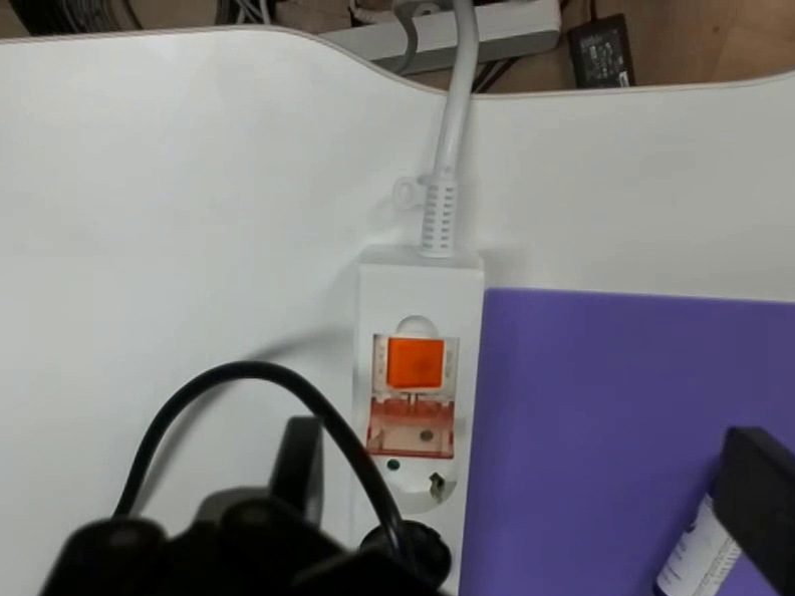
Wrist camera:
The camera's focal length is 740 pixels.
The orange-red switch less wide than 1 centimetre?
Answer: no
Tell me the distance from the viewpoint to the orange-red switch.
Answer: about 28.8 centimetres
